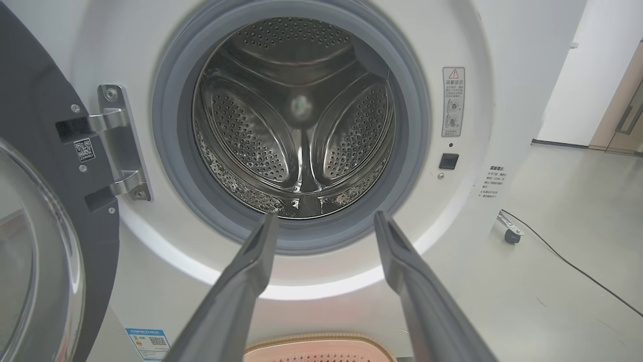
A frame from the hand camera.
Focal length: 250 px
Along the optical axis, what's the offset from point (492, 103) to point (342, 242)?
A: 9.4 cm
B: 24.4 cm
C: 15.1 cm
A: 9.4 cm
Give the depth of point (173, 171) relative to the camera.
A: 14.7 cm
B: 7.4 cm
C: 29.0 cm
C: 29.0 cm
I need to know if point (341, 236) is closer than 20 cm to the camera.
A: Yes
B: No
B: No
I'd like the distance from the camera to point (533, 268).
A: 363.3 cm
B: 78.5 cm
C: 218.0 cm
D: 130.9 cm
B: 78.5 cm
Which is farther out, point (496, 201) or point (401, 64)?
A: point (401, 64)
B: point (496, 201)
B: point (496, 201)
